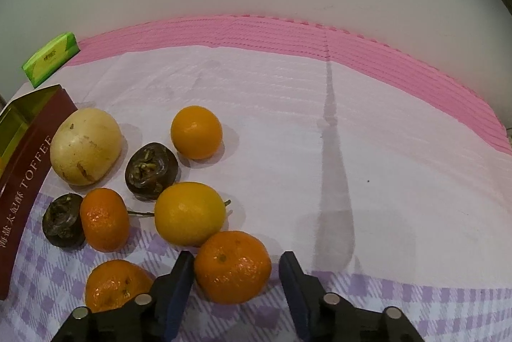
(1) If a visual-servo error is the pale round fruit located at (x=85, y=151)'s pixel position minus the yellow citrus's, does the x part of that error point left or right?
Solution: Left
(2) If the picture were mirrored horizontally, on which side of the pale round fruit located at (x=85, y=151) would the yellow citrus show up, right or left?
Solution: Left
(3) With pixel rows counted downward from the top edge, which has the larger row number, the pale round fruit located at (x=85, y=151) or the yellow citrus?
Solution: The yellow citrus
